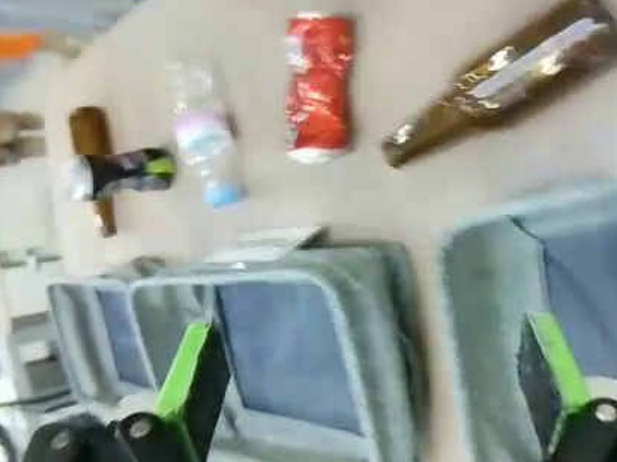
| the red can at (320, 84) real width | 5.4 cm. |
| camera-nearest of the dark grey can at (125, 174) and the grey basket | The grey basket. |
| physical length of the red can at (320, 84) | 12.4 cm. |
